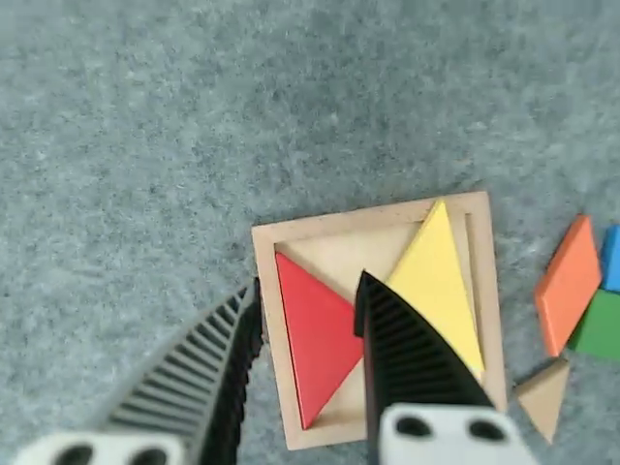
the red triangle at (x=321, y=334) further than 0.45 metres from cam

no

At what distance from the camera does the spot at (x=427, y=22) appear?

0.201 metres

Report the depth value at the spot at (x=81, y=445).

0.071 metres

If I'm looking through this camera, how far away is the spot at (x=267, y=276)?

0.225 metres

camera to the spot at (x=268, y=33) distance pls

0.204 metres

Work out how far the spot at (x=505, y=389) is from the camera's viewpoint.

0.234 metres

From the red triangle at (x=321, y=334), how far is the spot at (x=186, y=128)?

0.124 metres

